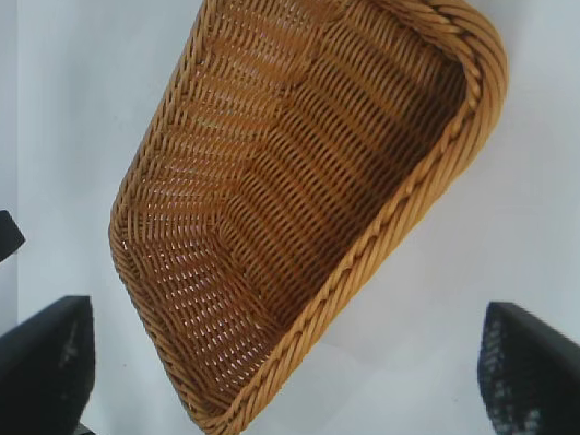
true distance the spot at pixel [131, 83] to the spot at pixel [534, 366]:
19.1 inches
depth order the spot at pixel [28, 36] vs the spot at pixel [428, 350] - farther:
the spot at pixel [28, 36]
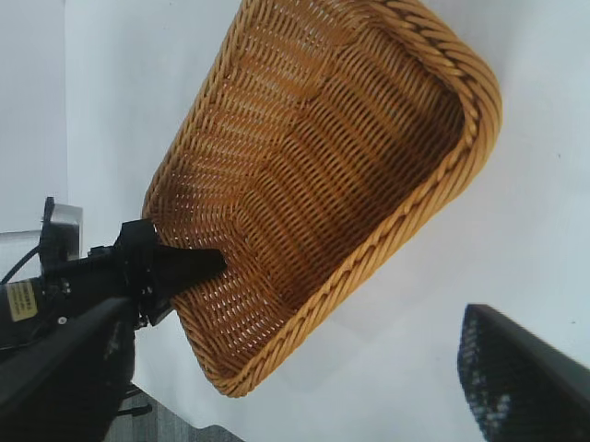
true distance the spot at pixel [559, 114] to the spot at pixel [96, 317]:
10.1 inches
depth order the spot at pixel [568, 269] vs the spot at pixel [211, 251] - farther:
the spot at pixel [211, 251]
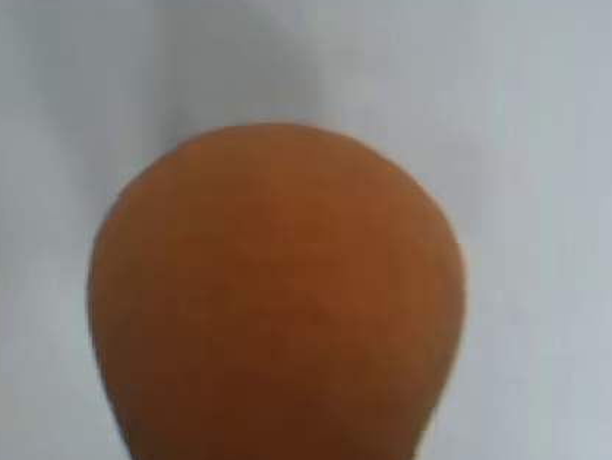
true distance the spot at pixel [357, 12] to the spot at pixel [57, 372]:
5.1 inches
